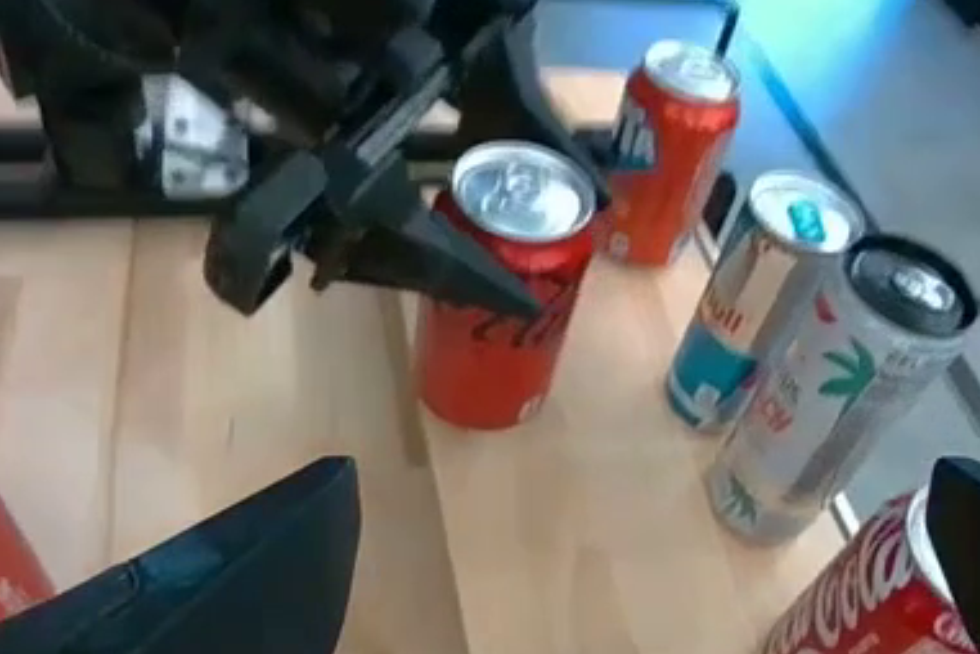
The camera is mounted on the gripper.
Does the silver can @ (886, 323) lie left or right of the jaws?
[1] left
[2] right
2
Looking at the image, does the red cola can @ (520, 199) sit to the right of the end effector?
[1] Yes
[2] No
2
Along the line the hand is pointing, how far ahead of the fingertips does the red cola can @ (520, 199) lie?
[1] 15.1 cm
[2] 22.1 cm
2
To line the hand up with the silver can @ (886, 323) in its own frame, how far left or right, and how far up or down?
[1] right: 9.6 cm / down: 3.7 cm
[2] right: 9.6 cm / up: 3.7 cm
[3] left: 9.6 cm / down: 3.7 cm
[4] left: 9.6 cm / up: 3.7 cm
1
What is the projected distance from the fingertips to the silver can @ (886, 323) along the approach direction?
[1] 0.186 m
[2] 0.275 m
1
